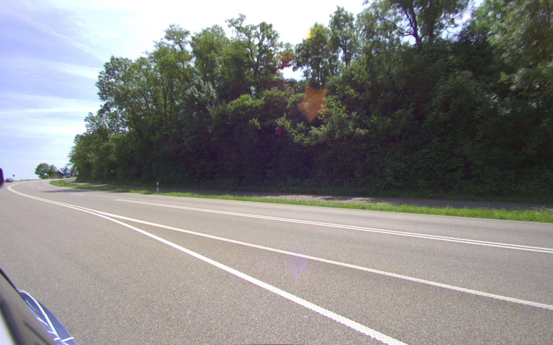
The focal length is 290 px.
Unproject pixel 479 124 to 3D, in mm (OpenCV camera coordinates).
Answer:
(11883, -2654, 16513)

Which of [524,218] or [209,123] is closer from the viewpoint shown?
[524,218]

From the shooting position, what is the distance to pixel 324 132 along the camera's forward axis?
22.8 meters

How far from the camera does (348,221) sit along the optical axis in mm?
8992

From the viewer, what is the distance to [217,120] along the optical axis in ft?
89.3

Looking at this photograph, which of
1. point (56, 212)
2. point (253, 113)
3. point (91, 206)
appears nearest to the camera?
point (56, 212)

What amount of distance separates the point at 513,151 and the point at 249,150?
19.7 metres

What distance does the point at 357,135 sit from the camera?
20953 millimetres

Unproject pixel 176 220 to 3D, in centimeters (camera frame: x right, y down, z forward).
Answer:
(-322, 162, 967)

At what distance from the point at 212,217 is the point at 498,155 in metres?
15.5

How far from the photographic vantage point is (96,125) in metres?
61.2

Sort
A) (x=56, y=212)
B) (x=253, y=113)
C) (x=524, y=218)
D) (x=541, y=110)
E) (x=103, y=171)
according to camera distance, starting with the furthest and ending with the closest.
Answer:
(x=103, y=171) > (x=253, y=113) > (x=541, y=110) > (x=56, y=212) > (x=524, y=218)

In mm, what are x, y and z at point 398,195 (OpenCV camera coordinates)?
(7826, 1452, 17850)

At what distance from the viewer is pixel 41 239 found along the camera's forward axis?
6.97 metres

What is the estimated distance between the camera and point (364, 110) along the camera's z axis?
2331cm

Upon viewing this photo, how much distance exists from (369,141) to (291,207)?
1013cm

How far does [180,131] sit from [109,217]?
2932 cm

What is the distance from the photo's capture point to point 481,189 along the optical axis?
618 inches

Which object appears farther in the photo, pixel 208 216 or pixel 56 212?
pixel 56 212

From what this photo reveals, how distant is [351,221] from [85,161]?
87077 mm

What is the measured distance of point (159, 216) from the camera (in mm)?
10753

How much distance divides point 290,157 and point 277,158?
2769mm

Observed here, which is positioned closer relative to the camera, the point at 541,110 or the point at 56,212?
the point at 56,212
